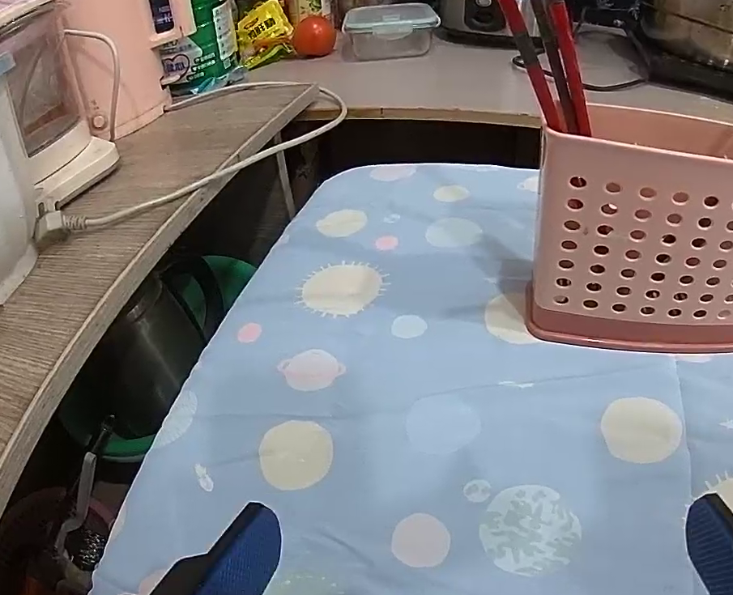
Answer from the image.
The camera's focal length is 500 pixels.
distance from camera to the spot at <584, 356> (inches): 11.8
depth reading for the spot at <640, 472> (inches): 9.1
the spot at <629, 163> depth from viewpoint (inches): 8.7
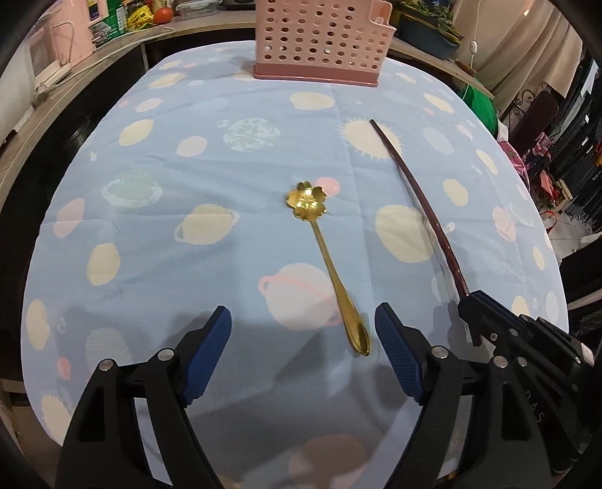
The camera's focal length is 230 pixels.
distance from camera to the spot at <232, 164> (inches): 6.9
depth reading for the spot at <284, 283> (inches): 5.5
the spot at <469, 340> depth from viewpoint (inches): 5.2
